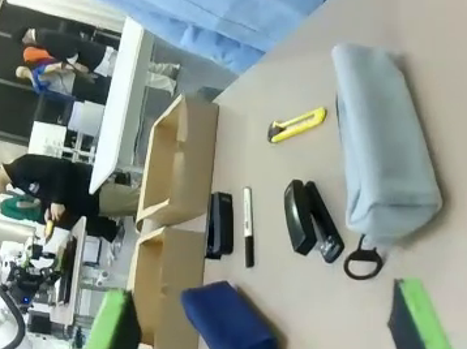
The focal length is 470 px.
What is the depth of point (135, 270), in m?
1.016
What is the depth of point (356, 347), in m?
0.473
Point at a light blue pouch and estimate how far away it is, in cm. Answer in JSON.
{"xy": [384, 143], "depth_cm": 41.5}
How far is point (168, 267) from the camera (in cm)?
84.6
